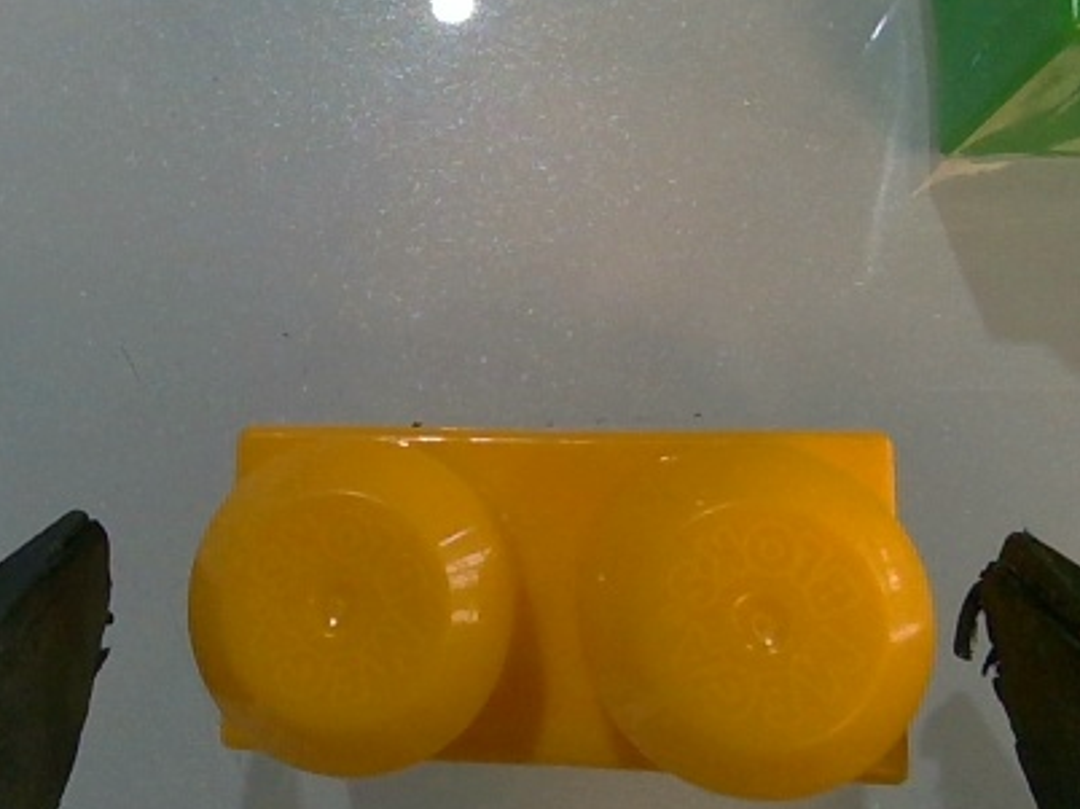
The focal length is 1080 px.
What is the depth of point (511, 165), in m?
0.149
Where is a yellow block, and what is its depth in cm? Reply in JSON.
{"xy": [689, 603], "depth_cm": 7.5}
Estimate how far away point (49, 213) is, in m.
0.156
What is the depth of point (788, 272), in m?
0.141
